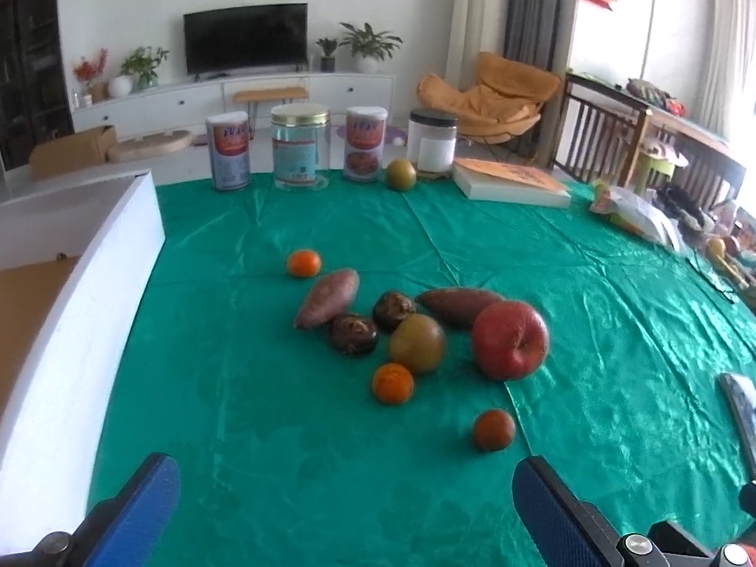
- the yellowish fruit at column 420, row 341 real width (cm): 4.4
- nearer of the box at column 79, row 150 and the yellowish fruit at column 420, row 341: yellowish fruit
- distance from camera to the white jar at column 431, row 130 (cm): 58.0
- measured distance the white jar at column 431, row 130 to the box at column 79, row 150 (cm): 257.6
